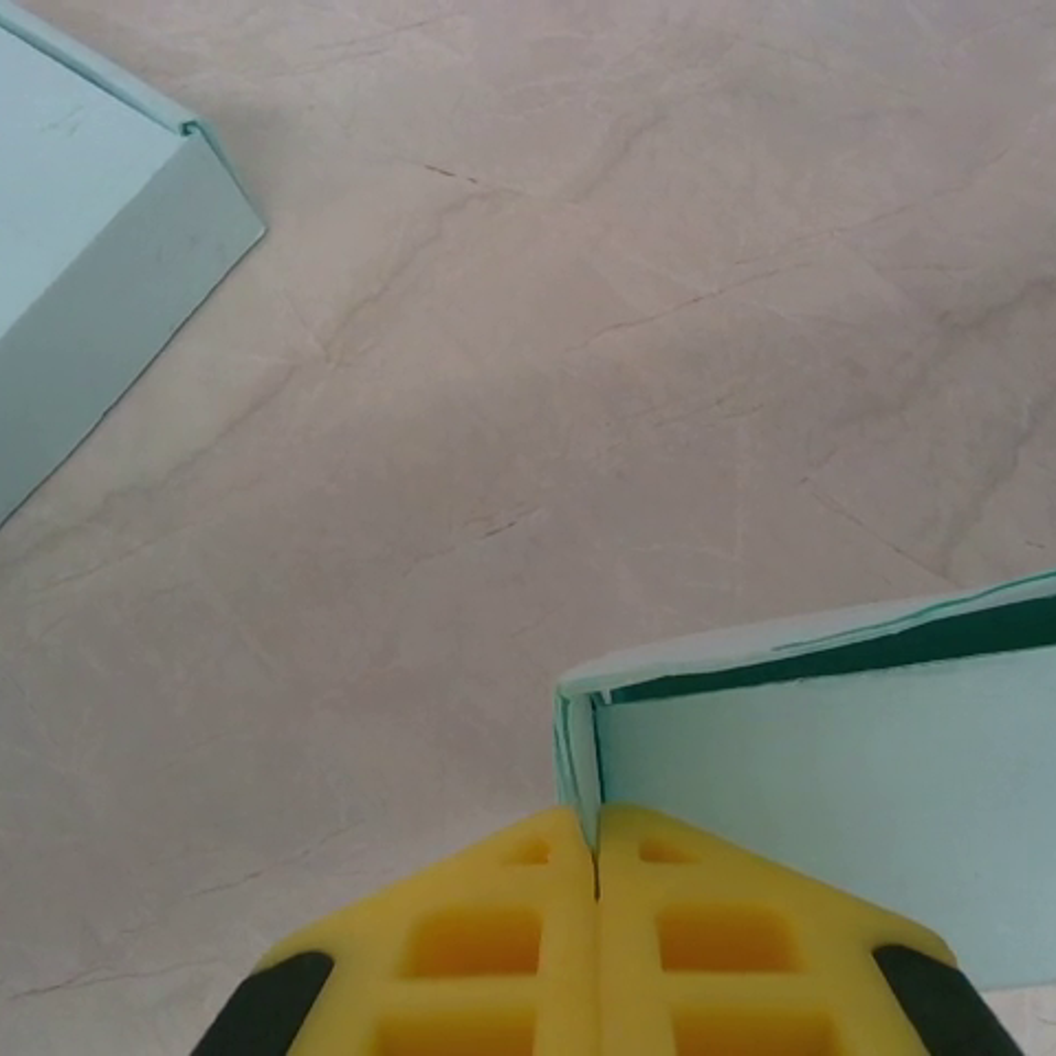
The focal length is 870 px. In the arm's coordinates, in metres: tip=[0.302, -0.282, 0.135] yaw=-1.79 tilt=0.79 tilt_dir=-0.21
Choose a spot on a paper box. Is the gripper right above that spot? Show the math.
Paper box: pixel (73, 210)
Going straight down, the gripper lands at: (598, 842)
Gap right in the picture: about -0.128 m
Gap up in the picture: about 0.149 m
Picture right, in the arm's axes = (cos(yaw), sin(yaw)) = (cos(-1.79), sin(-1.79)) = (-0.217, -0.976)
Picture up, in the arm's axes = (-sin(yaw), cos(yaw)) = (0.976, -0.217)
Move = gap right * picture right + gap up * picture up = -0.128 * (-0.217, -0.976) + 0.149 * (0.976, -0.217) = (0.173, 0.093) m
Goal = tip + move = (0.302, -0.282) + (0.173, 0.093) = (0.475, -0.189) m
Length of the move = sqrt(0.173^2 + 0.093^2) = 0.196 m
Lined up (within 0.02 m)? 0.196 >= 0.02, so no
